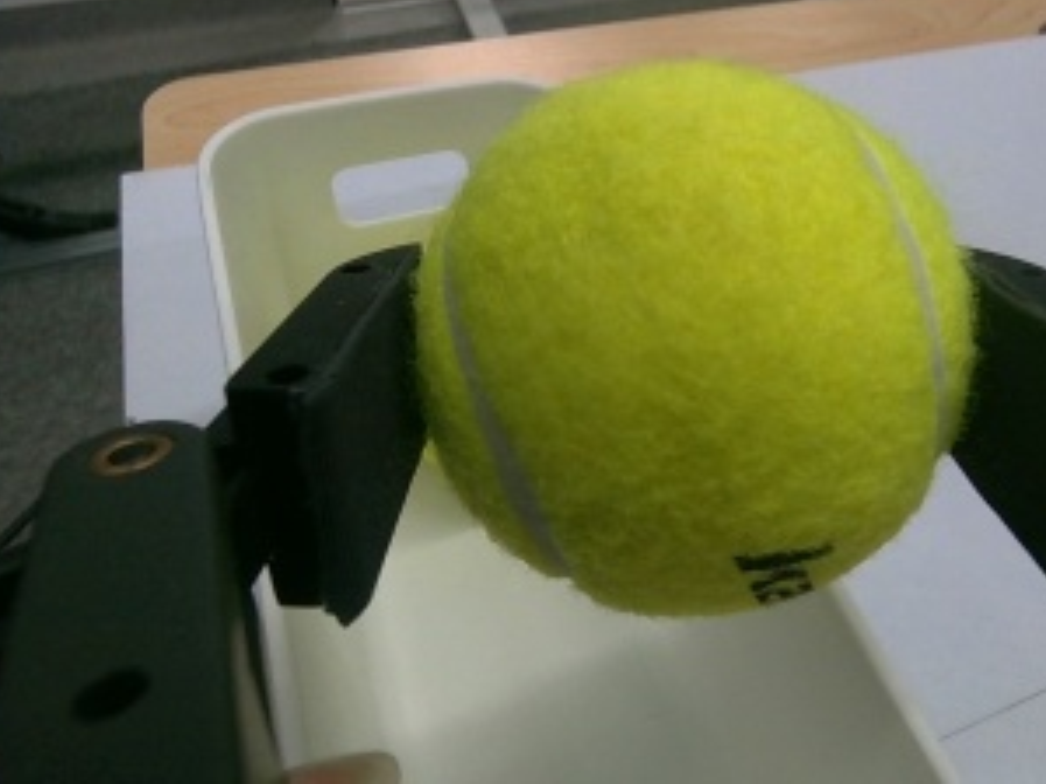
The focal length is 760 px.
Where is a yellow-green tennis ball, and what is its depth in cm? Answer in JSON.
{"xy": [697, 295], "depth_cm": 7.6}
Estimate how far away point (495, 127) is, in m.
0.227
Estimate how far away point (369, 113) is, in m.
0.211
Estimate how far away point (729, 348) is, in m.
0.076
